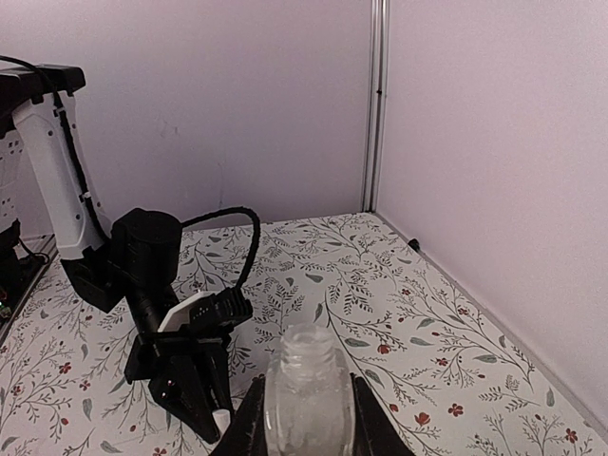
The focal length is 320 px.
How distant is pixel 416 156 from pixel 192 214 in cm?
49.2

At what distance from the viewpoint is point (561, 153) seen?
299 mm

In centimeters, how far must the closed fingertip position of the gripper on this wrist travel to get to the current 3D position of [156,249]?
23.3

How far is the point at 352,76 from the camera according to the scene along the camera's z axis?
661 millimetres

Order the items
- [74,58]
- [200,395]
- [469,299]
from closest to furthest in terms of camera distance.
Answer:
[200,395] < [469,299] < [74,58]

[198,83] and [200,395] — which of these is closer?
[200,395]

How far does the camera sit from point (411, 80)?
0.570 m

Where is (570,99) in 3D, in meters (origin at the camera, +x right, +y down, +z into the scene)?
(0.311, -0.149, 0.271)

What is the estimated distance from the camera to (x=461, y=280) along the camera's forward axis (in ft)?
1.666

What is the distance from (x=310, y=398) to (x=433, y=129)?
56.7cm

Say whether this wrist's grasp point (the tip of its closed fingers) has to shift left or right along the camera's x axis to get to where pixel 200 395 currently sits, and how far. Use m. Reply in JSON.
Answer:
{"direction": "left", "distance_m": 0.088}

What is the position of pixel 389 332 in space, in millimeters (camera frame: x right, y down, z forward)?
(108, 136, 389)

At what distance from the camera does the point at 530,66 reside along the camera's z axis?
0.315m

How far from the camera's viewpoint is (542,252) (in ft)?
1.125

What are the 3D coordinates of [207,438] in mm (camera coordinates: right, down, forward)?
(-81, 176, 222)

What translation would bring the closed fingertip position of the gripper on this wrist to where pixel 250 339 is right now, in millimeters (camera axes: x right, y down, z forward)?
(-69, 87, 285)

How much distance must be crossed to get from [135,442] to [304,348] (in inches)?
11.49

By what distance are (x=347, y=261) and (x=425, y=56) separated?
1.329ft

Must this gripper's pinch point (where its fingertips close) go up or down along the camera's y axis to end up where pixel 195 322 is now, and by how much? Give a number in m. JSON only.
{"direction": "down", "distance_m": 0.024}

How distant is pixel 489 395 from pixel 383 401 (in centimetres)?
12.5

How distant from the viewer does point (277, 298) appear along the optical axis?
1.489 ft

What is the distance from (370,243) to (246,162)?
1.025 feet

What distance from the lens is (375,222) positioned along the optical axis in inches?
27.21

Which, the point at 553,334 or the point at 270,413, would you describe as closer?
the point at 270,413

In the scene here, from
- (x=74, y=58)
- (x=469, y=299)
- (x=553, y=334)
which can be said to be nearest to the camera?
(x=553, y=334)

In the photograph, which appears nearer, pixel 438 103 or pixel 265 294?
pixel 265 294

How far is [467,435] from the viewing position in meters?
0.246
